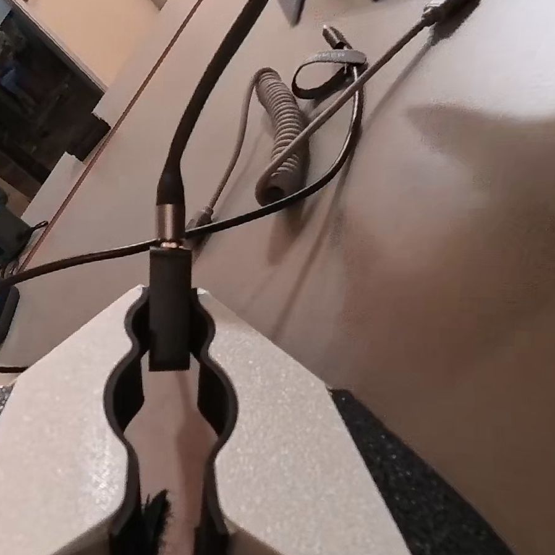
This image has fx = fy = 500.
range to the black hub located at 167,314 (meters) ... 0.119
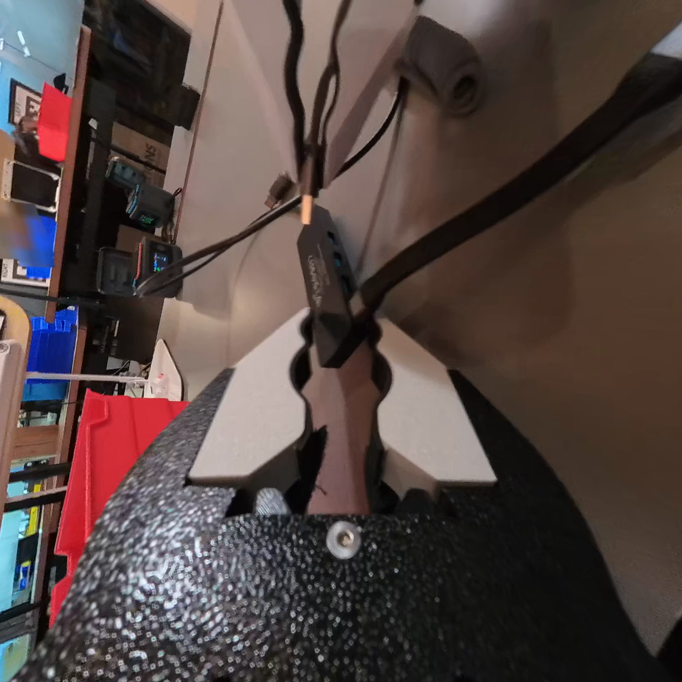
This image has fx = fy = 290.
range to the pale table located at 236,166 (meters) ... 0.319
